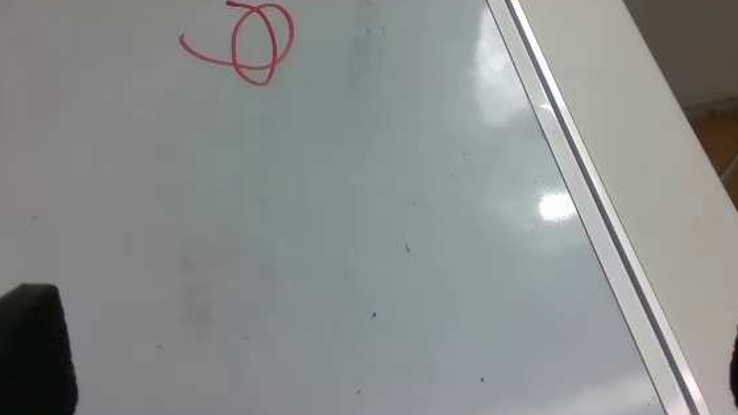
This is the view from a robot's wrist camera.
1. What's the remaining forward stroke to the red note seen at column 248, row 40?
roughly 37.3 cm
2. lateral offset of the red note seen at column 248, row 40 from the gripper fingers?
left 8.5 cm
